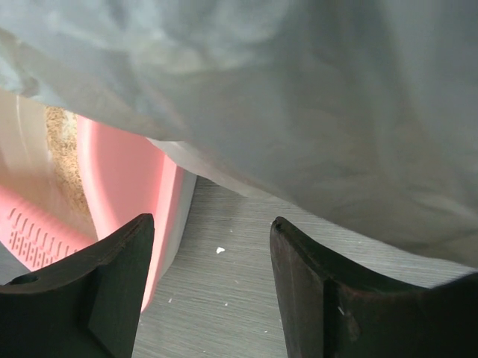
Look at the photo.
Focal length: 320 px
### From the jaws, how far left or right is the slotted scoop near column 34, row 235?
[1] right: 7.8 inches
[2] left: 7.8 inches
[2]

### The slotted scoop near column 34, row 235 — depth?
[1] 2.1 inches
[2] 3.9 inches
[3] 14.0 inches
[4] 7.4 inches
[3]

